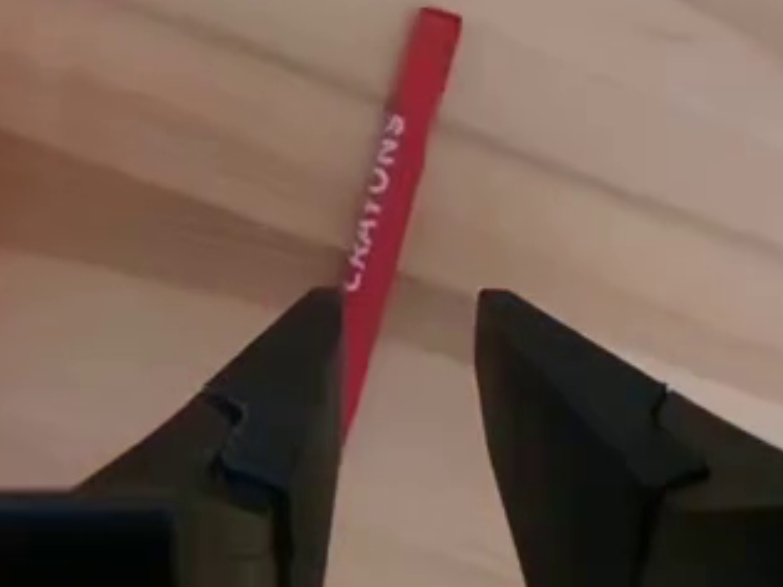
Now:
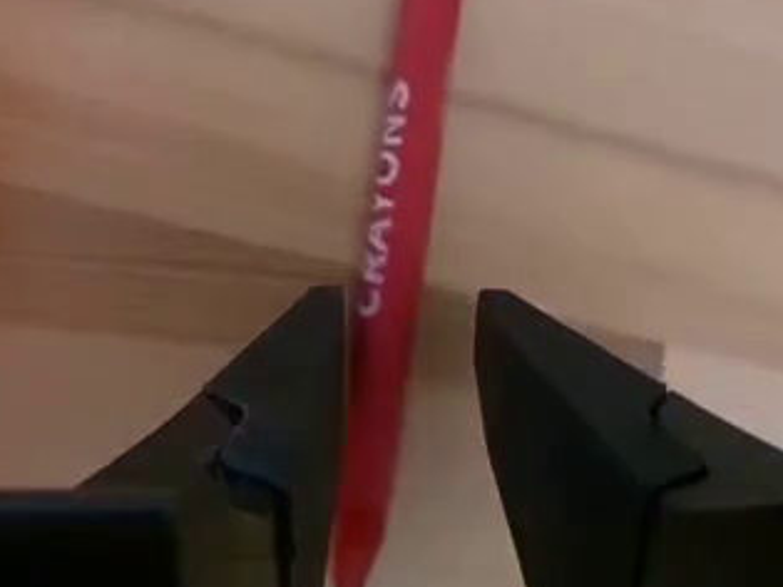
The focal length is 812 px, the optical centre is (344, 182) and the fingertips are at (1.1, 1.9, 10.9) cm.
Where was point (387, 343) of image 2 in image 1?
[364, 315]
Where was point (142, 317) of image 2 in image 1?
[172, 270]
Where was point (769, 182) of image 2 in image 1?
[691, 219]
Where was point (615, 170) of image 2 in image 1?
[565, 197]
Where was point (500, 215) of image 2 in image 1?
[470, 224]
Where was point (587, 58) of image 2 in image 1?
[554, 104]
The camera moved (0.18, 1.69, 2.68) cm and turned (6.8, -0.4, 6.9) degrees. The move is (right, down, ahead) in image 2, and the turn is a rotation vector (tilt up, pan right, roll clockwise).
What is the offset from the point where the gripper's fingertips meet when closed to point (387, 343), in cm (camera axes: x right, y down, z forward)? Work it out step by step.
Match in image 1: (364, 315)
Lens distortion: small
Corrected for the turn = (364, 315) rotated by (-6.8, 0.4, -6.9) degrees = (392, 412)
Disparity in y = 412 − 343 = 69 px
Pixels from centre = 412 − 182 = 230 px
Depth = (focal length × move down − pixels from centre × move ahead) ÷ disparity = (812 × 1.69 − 230 × 2.68) ÷ 69 = (1372.28 − 616.4) ÷ 69 = 755.88 ÷ 69 = 11.0 cm
Right of the camera = (x − centre x) × depth ÷ focal length = (387 − 344) × 11.0 ÷ 812 = 0.6 cm
Down from the camera = (y − centre y) × depth ÷ focal length = (343 − 182) × 11.0 ÷ 812 = 2.2 cm
Offset = (right, down, depth) − fingertips = (0.6, 2.2, 11.0) − (1.1, 1.9, 10.9) = (-0.5, 0.3, 0.1) cm
Would closing now pinch that exact spot? yes
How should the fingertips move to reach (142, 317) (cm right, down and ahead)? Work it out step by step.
Match in image 1: (172, 270)
Lens distortion: small
Corrected for the turn = (172, 270) rotated by (-6.8, 0.4, -6.9) degrees = (192, 389)
Disparity in y = 389 − 317 = 72 px
Pixels from centre = 389 − 182 = 207 px
Depth = (focal length × move down − pixels from centre × move ahead) ÷ disparity = (812 × 1.69 − 207 × 2.68) ÷ 72 = (1372.28 − 554.76) ÷ 72 = 817.52 ÷ 72 = 11.4 cm
Right of the camera = (x − centre x) × depth ÷ focal length = (142 − 344) × 11.4 ÷ 812 = -2.8 cm
Down from the camera = (y − centre y) × depth ÷ focal length = (317 − 182) × 11.4 ÷ 812 = 1.9 cm
Offset = (right, down, depth) − fingertips = (-2.8, 1.9, 11.4) − (1.1, 1.9, 10.9) = (-3.9, 0.0, 0.5) cm
Would closing now pinch that exact spot? maybe
